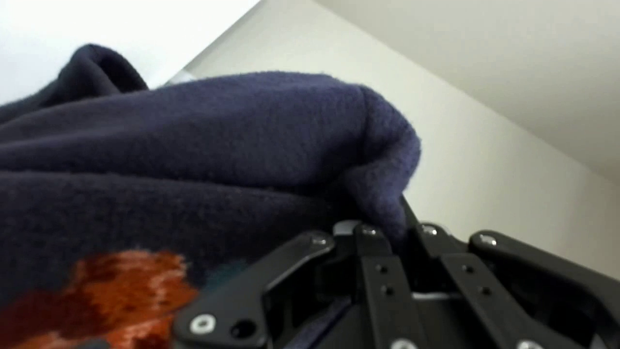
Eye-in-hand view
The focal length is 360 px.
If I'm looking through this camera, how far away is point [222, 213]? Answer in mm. 132
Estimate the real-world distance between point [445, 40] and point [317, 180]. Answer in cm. 80.4
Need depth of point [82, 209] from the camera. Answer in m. 0.121
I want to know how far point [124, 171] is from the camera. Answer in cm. 13.0
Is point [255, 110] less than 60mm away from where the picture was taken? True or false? false
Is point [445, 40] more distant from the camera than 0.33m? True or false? true
